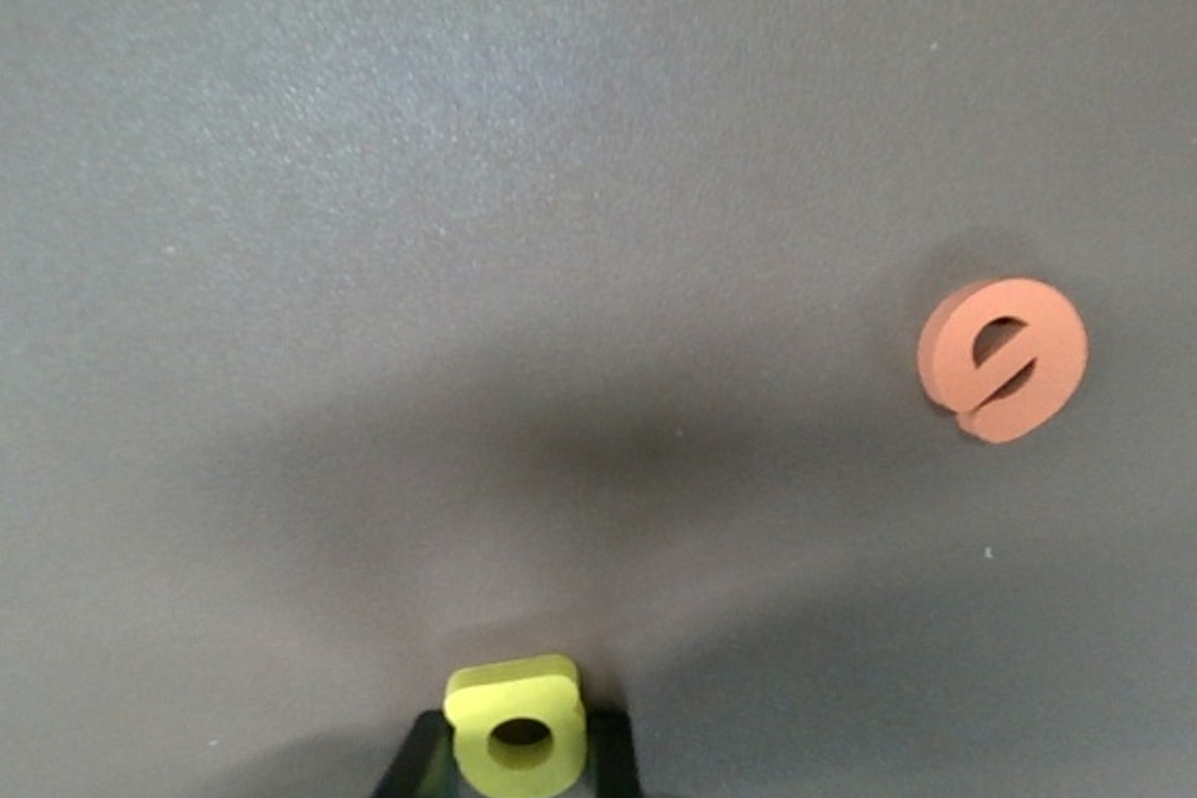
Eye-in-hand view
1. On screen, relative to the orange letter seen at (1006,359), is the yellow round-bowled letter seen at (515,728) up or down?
down
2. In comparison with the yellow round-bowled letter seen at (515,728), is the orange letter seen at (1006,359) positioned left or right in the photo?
right
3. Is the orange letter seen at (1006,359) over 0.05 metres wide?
no
